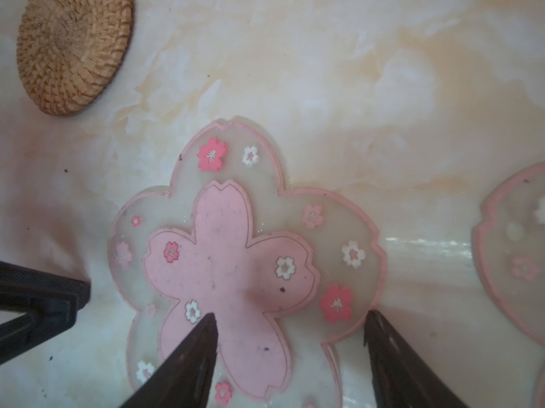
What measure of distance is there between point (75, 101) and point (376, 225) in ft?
0.644

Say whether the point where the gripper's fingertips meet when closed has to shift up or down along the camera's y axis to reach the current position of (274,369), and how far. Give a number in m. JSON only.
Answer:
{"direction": "down", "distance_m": 0.027}

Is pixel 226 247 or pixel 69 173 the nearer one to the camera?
pixel 226 247

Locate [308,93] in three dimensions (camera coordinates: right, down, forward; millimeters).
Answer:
(18, -50, 108)

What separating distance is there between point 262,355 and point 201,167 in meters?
0.095

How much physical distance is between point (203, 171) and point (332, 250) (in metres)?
0.079

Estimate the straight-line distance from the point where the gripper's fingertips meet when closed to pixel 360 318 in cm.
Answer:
3.2

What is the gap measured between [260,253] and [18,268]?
5.59 inches

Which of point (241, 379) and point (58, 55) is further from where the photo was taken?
point (58, 55)

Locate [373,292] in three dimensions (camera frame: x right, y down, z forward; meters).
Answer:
(0.044, 0.035, 0.096)

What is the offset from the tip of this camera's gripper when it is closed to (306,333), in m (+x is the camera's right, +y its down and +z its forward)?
(0.009, 0.009, 0.011)

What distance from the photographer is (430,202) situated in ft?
0.290

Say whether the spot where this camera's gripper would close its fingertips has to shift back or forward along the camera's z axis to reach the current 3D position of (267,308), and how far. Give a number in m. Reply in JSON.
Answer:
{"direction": "forward", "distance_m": 0.018}

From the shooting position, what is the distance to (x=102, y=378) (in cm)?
15.2

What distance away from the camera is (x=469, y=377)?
8.3cm

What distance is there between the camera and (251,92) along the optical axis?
119 millimetres

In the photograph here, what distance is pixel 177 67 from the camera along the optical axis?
0.447 ft

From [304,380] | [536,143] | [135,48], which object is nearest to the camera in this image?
[536,143]

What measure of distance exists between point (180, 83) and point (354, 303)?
0.144m

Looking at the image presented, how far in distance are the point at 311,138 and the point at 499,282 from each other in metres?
0.091

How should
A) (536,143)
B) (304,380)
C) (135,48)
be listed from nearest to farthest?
(536,143), (304,380), (135,48)

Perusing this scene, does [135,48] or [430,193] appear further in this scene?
[135,48]

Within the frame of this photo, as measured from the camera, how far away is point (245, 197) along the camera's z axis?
0.119 meters

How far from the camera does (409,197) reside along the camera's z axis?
91 millimetres

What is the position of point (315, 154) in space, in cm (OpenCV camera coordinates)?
(2.1, -2.2, 10.6)

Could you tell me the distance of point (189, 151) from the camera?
132 mm

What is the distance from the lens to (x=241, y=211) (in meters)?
0.120
